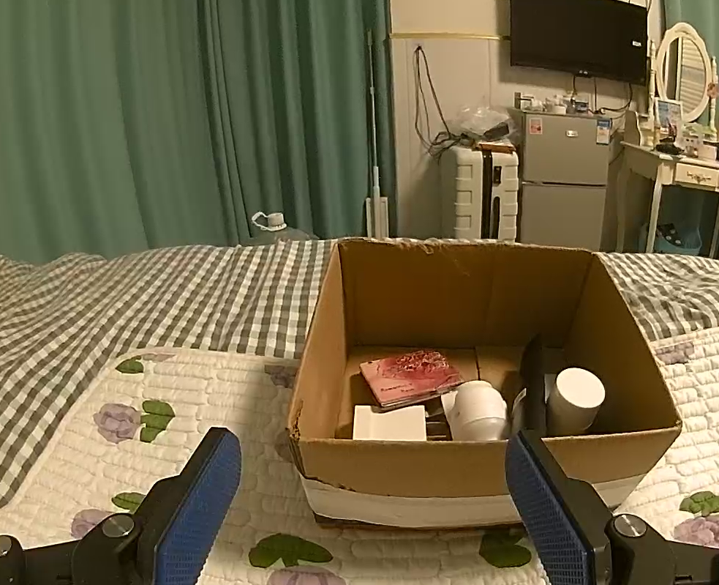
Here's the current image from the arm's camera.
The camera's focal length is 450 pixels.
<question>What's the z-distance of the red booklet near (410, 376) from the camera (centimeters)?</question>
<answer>That's 34.8 cm.</answer>
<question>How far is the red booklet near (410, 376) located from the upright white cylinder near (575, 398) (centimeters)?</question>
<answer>13.2 cm or so.</answer>
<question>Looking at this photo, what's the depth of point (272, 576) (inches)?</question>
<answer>The depth is 9.5 in.</answer>
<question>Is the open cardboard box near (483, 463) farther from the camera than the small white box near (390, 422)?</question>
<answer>No</answer>
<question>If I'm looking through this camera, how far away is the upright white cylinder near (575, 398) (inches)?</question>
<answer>The depth is 10.2 in.</answer>
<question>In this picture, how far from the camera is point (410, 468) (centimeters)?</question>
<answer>Maybe 21.2 cm.</answer>
